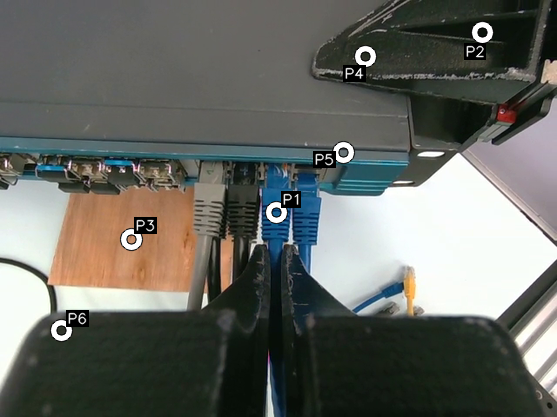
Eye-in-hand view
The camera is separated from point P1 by 5.5 inches.
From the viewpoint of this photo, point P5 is 5.4 inches away.
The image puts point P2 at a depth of 5.1 inches.
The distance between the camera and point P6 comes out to 1.3 inches.
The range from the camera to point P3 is 16.9 inches.
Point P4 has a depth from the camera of 5.4 inches.
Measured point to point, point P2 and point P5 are 2.7 inches apart.
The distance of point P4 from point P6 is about 5.5 inches.
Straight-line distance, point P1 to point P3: 13.7 inches.
